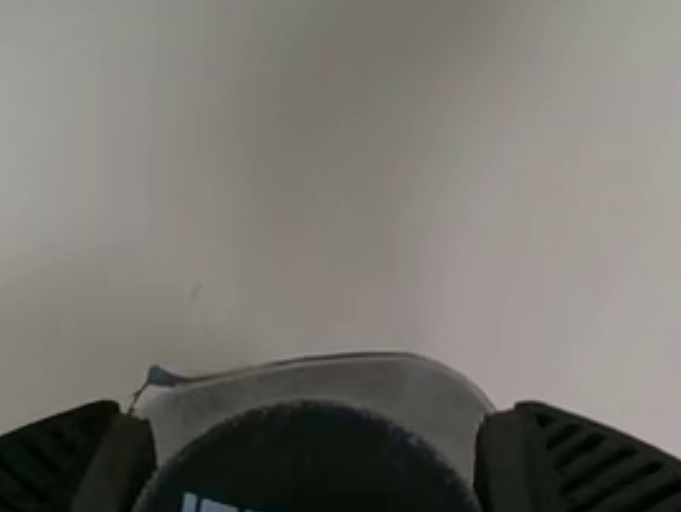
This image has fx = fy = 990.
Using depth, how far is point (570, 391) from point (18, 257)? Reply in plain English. roughly 15.1 cm
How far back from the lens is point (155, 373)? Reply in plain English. 25.6 cm or so.
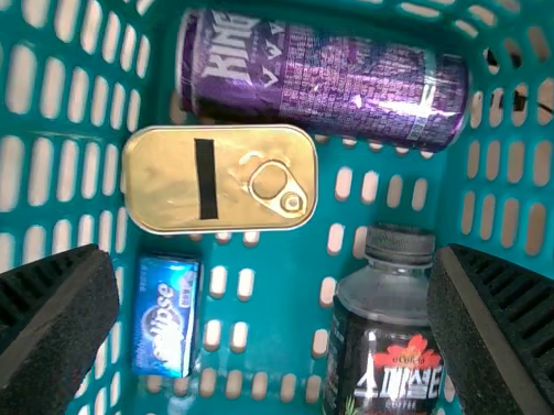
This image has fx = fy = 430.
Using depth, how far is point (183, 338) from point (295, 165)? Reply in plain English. roughly 12.8 cm
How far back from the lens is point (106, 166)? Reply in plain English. 21.7 cm or so.
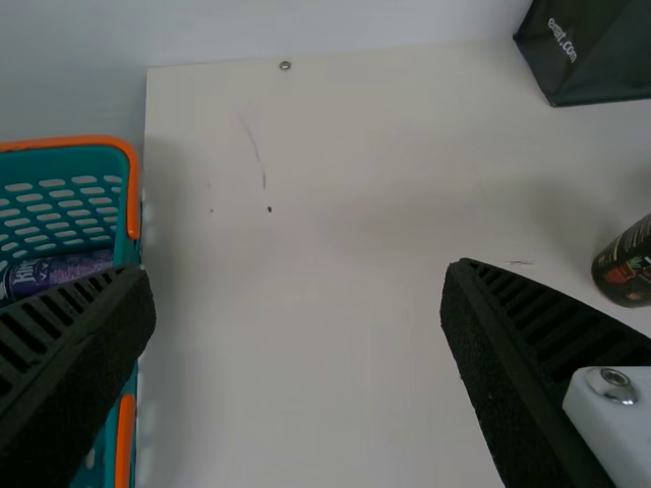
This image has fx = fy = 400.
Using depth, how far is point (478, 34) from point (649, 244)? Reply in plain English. roughly 34.6 cm
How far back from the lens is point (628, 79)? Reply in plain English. 46.8 cm or so.
